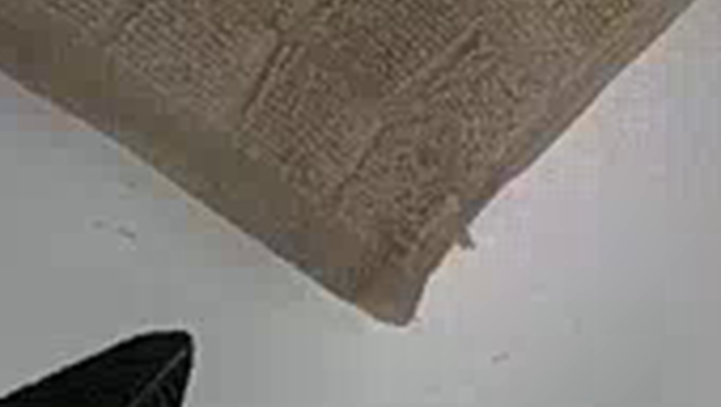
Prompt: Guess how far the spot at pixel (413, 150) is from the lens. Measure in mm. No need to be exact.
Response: 218

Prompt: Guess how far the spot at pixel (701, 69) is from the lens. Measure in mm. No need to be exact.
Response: 216

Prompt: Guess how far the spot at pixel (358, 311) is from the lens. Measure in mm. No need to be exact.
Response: 255

